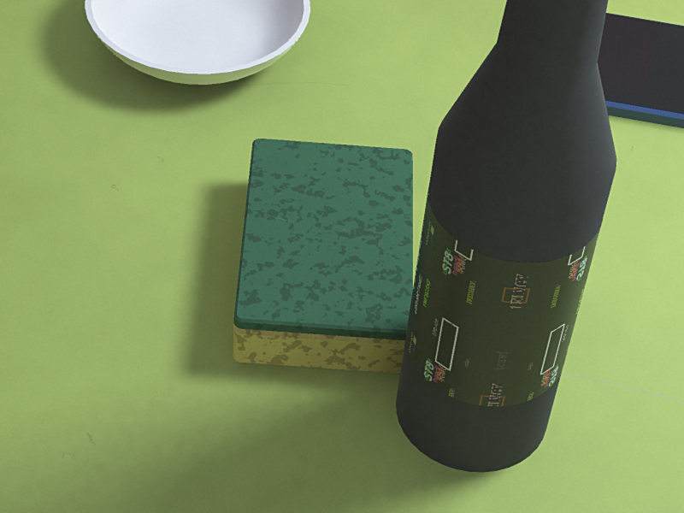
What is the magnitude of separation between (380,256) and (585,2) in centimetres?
19.9

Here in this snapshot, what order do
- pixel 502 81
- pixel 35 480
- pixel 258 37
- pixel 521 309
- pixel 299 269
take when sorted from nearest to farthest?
pixel 502 81 → pixel 521 309 → pixel 35 480 → pixel 299 269 → pixel 258 37

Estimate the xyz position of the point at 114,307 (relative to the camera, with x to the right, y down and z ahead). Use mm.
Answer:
(-93, 21, 640)

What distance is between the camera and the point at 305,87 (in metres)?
0.746

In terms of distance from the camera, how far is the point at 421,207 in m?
0.694

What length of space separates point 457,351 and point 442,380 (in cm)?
1.9

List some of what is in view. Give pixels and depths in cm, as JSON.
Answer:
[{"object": "bowl", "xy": [198, 35], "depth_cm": 76.1}]

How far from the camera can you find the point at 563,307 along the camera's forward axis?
538mm

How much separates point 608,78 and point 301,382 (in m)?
0.240

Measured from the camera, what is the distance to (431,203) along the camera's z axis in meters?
0.527

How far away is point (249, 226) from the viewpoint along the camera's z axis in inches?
25.19

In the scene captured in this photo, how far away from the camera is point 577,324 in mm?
652

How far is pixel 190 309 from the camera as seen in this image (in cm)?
64.2

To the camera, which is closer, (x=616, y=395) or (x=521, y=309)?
(x=521, y=309)

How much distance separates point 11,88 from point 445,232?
0.290 meters

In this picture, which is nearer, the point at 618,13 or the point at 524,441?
the point at 524,441

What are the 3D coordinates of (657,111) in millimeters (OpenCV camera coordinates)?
(149, -69, 740)

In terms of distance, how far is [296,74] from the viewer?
2.467 ft
